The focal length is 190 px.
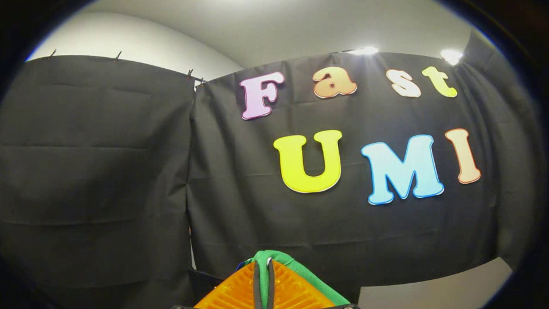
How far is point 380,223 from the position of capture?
0.67 m

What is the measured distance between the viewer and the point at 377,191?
0.72 meters

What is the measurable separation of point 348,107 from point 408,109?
0.31 metres

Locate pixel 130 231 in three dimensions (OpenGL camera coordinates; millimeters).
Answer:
(-629, -356, -589)

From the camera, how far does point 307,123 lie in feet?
3.04

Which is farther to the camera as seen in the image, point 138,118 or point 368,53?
point 368,53

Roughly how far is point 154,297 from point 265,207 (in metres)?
0.79

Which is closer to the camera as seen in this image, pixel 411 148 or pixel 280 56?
pixel 411 148

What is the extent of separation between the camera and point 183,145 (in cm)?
98.7

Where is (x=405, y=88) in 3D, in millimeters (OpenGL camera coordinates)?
(674, 429, -766)

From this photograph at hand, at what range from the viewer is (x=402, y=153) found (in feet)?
2.32

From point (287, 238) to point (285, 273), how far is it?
75.6cm

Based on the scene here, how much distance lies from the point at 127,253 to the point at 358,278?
3.434 feet

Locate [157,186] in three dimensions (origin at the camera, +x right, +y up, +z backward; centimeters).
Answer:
(-56.2, -15.8, -77.9)

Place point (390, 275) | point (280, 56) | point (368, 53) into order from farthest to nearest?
point (280, 56)
point (368, 53)
point (390, 275)

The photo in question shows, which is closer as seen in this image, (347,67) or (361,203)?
(361,203)

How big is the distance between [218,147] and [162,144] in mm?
309

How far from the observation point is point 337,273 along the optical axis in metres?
0.66

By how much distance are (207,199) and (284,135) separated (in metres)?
0.53

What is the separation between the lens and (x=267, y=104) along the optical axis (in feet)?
3.32

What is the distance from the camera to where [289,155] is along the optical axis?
2.957 ft

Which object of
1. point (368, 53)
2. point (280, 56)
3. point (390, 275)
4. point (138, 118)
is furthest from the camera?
point (280, 56)

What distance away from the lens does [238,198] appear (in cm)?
88.2
